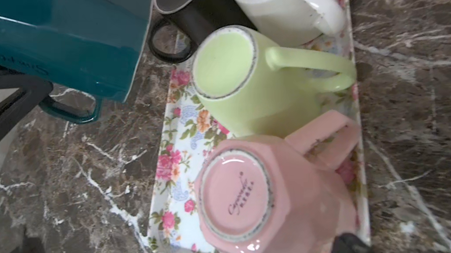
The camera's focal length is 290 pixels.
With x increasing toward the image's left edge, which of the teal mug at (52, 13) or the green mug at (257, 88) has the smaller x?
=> the green mug
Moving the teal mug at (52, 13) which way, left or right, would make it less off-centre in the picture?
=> right
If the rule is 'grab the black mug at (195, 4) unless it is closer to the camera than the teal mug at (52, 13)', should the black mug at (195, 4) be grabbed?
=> yes
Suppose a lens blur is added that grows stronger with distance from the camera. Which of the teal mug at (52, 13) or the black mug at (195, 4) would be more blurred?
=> the black mug
